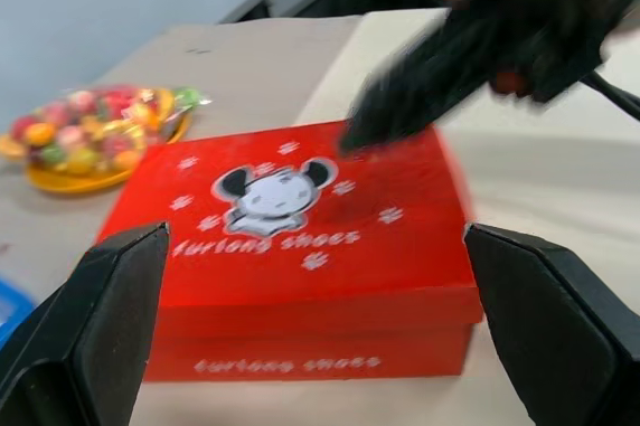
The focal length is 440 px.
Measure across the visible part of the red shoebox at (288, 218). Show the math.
True size ≈ 15.9 cm
Opposite edges: (285, 129), (294, 378)
Apparent size = sqrt((294 - 285)^2 + (378 - 129)^2) = 249 px
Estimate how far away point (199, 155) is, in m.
0.30
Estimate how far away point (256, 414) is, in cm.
24.0
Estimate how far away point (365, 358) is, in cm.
22.3
